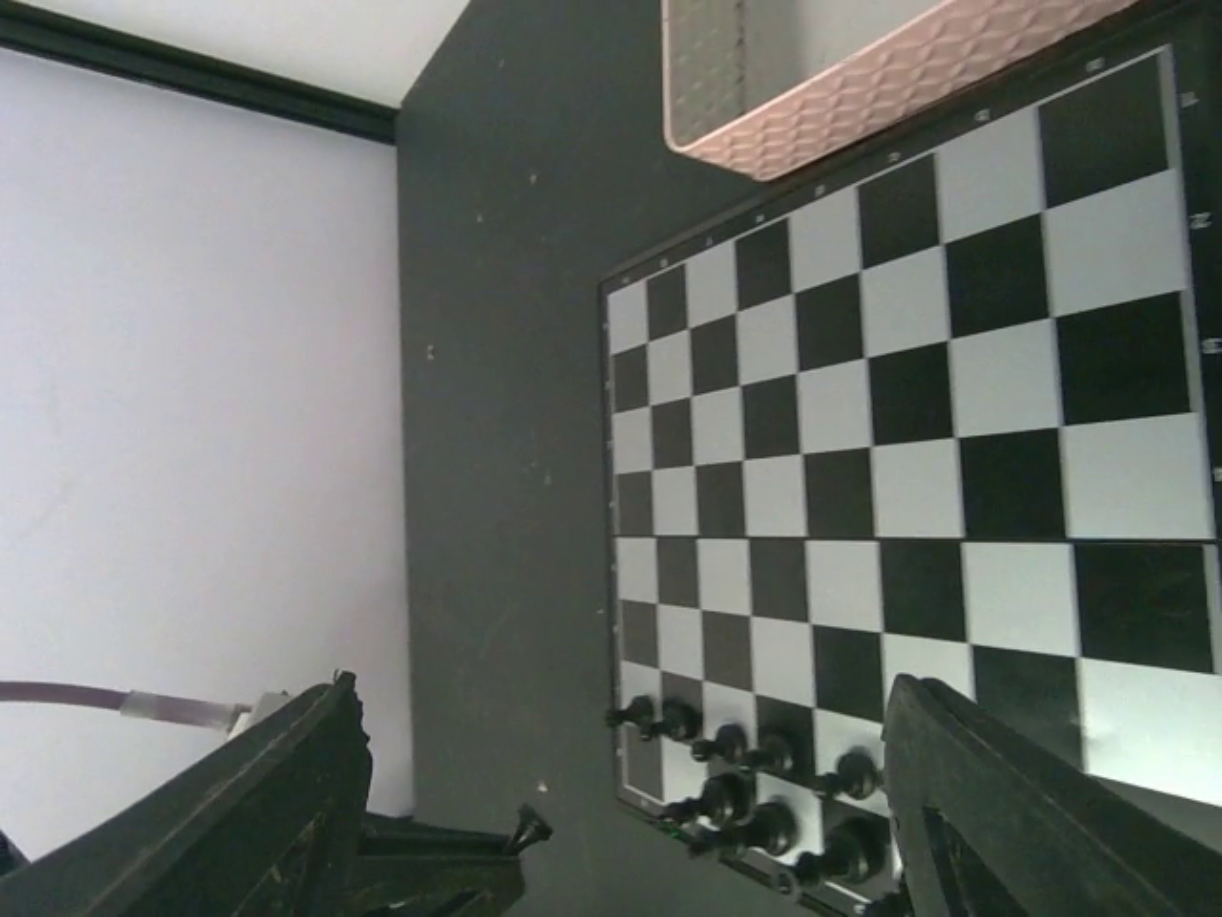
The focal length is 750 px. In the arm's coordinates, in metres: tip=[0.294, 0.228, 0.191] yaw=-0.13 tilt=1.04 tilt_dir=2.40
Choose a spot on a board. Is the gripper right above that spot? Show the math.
Board: pixel (913, 392)
Going straight down, the gripper lands at: (1152, 610)
Error right in the image: about -0.066 m
Error up in the image: about 0.065 m
Image right, in the arm's axes = (cos(yaw), sin(yaw)) = (cos(-0.13), sin(-0.13)) = (0.992, -0.130)
Image up, in the arm's axes = (-sin(yaw), cos(yaw)) = (0.130, 0.992)
Move = error right * image right + error up * image up = -0.066 * (0.992, -0.130) + 0.065 * (0.130, 0.992) = (-0.057, 0.073) m
New position = tip + move = (0.294, 0.228) + (-0.057, 0.073) = (0.237, 0.301) m
Distance to move = sqrt((-0.057)^2 + 0.073^2) = 0.093 m
Lined up (within 0.02 m)? 0.093 >= 0.02, so no
